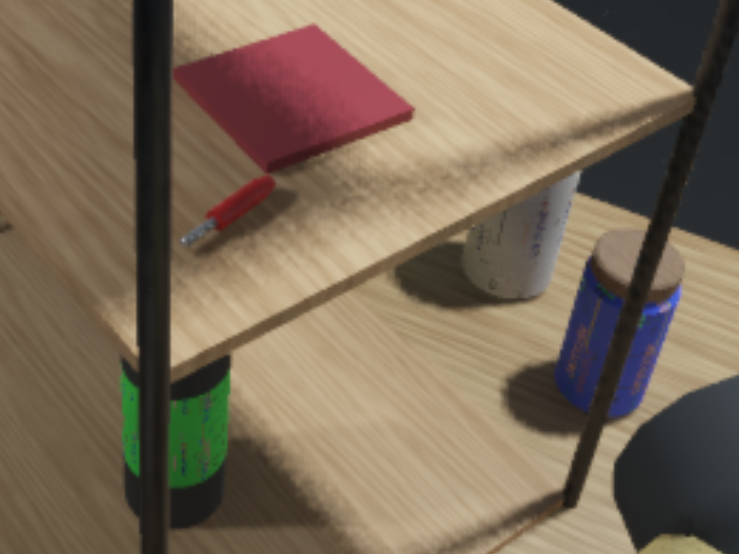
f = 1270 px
Measured from the camera, the jar at (601, 319) is 0.802 meters away.
Measured from the camera, the point at (15, 203) is 0.491 meters away.
Measured from the camera, the point at (450, 208) is 0.516 meters away.
Measured from the camera, the point at (558, 379) is 0.866 meters away.
Measured from the camera, the point at (186, 461) is 0.709 meters away.
Measured from the camera, the point at (348, 393) is 0.840 meters away.
From the point at (15, 203) to the jar at (601, 319) it is 0.424 meters.
Measured in 3D, the distance from the point at (709, 450) to the point at (186, 461) is 0.341 meters.
